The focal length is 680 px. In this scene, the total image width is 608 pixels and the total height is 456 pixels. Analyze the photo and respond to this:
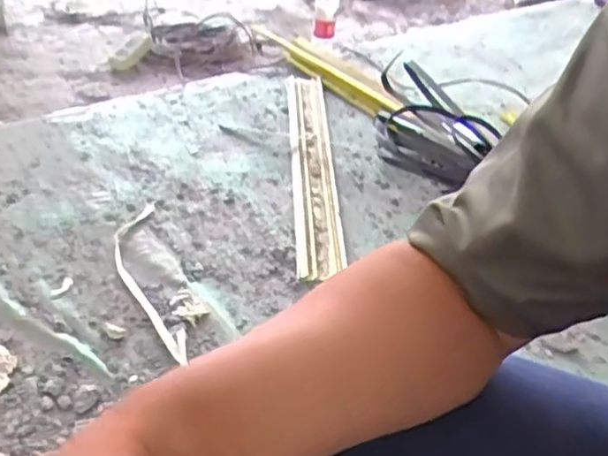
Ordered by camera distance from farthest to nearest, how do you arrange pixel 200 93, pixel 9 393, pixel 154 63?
pixel 154 63, pixel 200 93, pixel 9 393

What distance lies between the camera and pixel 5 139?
1338 mm

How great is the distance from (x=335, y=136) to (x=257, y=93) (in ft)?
0.770

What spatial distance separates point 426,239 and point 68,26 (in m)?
1.960

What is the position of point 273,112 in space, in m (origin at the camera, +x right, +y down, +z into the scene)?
(-0.067, -0.251, 1.472)

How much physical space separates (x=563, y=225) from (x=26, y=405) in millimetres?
732

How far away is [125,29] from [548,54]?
1152mm

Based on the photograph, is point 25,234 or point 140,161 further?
point 140,161

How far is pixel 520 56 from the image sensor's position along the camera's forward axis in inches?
71.05

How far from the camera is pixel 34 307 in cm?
98.6

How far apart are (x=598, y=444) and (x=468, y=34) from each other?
5.292 feet

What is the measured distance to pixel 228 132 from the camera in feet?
4.640

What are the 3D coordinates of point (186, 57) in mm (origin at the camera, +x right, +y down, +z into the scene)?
(-296, -430, 1700)

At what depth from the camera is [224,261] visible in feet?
3.613

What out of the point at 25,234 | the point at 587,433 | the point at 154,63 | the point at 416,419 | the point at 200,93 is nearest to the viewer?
the point at 416,419

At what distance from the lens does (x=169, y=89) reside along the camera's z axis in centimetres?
157.8

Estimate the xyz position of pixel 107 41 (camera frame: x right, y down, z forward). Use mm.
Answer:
(-535, -506, 1820)

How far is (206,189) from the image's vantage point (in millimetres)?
1244

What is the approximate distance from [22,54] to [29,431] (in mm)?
1352

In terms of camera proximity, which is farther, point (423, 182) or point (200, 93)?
point (200, 93)

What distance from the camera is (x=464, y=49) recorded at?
1.761 m

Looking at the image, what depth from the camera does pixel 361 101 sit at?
1537 mm

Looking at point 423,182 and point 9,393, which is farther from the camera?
point 423,182
